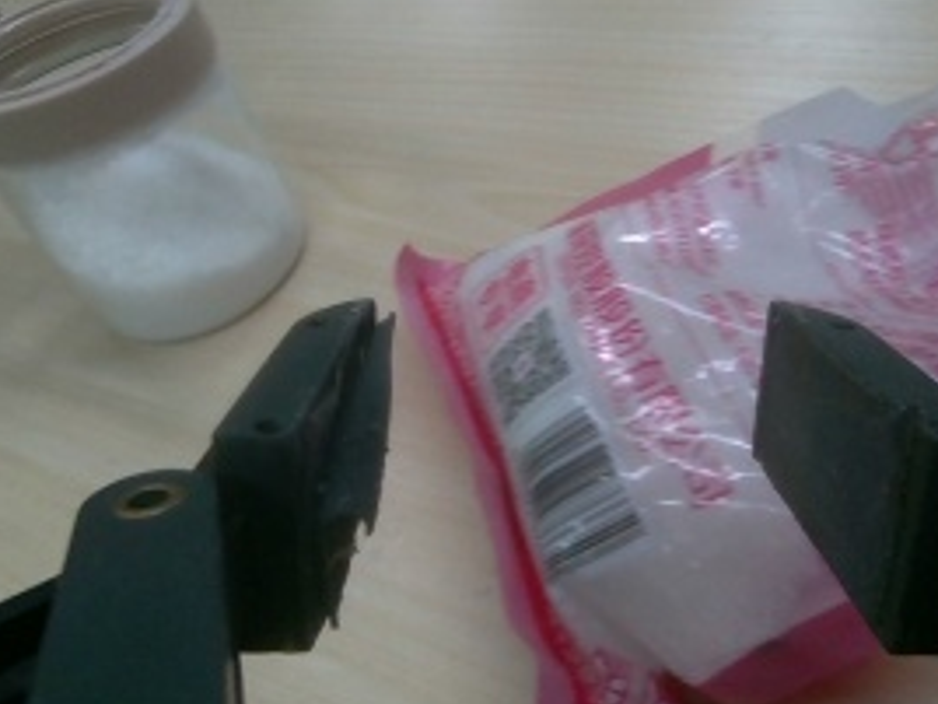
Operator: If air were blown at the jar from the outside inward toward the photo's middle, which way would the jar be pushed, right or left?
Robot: Right
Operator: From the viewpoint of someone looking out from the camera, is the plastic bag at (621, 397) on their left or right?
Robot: Right
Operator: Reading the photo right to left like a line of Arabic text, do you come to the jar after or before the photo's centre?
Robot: After
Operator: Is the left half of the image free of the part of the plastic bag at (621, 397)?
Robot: Yes
